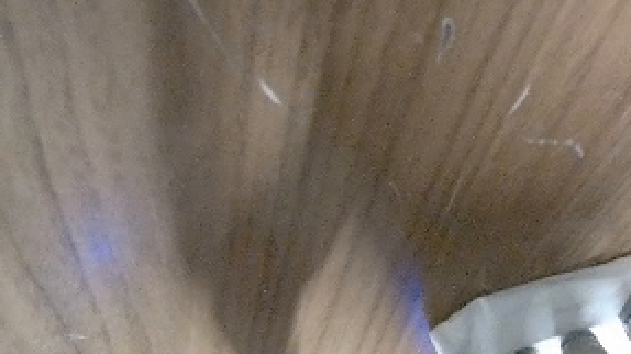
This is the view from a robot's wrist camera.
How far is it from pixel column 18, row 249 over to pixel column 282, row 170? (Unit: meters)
0.054
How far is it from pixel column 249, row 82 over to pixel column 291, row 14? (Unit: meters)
0.014
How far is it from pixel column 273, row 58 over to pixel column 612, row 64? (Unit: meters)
0.065
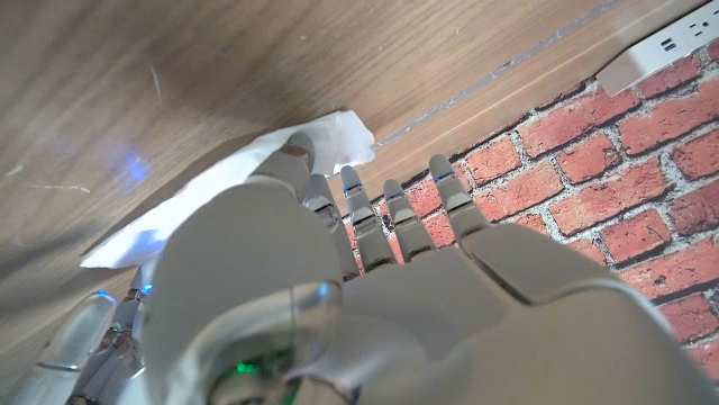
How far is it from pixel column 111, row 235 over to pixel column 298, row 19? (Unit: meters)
0.173
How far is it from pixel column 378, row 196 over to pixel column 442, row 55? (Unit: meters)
0.350
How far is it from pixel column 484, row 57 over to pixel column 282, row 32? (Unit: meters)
0.162
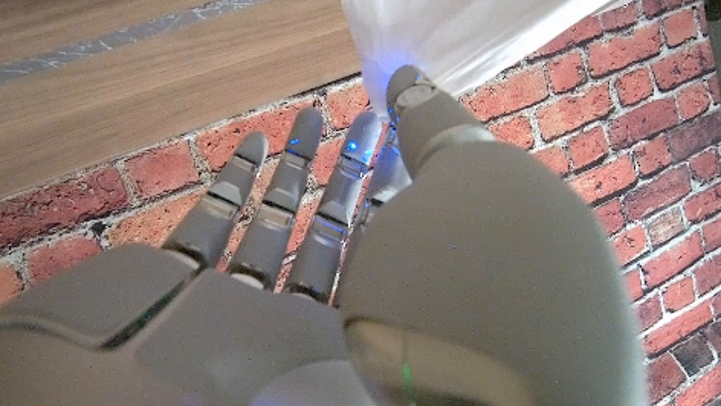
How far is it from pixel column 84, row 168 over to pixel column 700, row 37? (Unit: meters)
1.151
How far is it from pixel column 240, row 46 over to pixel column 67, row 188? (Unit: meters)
0.321
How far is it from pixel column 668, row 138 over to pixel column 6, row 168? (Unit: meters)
1.075
